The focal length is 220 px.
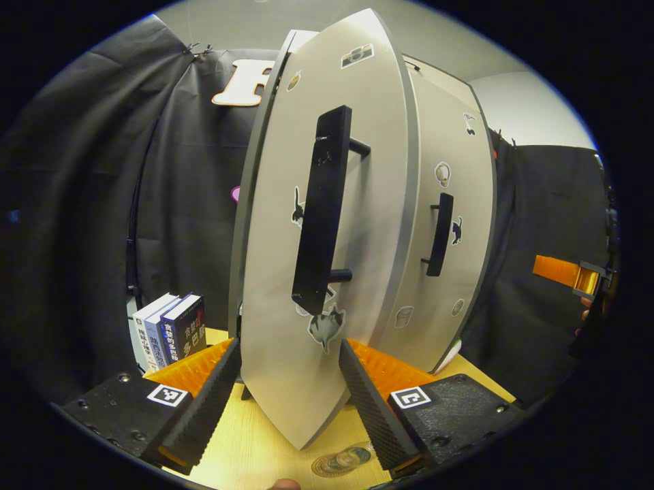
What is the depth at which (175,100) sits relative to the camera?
45.9 centimetres

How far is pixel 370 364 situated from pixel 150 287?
0.720 meters

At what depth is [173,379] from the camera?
68mm

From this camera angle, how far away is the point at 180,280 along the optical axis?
59.9 centimetres

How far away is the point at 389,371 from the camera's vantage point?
102mm

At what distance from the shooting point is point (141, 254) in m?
0.492

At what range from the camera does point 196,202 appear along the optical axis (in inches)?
22.79

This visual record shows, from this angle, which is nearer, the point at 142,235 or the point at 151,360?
the point at 151,360

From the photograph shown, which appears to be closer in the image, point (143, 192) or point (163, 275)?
point (143, 192)

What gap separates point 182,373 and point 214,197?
631 mm

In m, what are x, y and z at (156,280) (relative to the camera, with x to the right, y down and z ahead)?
(-0.537, 0.128, 0.530)

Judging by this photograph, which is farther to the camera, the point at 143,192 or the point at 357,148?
the point at 143,192

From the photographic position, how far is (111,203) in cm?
35.3

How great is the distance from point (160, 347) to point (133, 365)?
415 millimetres

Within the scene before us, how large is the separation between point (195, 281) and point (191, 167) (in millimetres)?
432

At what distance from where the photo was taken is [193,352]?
1.366 ft

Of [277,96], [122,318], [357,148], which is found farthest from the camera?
[122,318]

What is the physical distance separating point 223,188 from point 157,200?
21.7 centimetres

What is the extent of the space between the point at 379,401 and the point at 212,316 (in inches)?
29.62

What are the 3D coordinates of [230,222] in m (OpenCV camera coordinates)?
(-0.292, -0.081, 0.616)

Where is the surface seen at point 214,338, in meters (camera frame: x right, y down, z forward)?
(-0.380, 0.376, 0.623)

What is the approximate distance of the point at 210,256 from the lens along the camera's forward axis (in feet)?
2.031

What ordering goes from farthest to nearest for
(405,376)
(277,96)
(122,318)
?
(122,318) > (277,96) > (405,376)
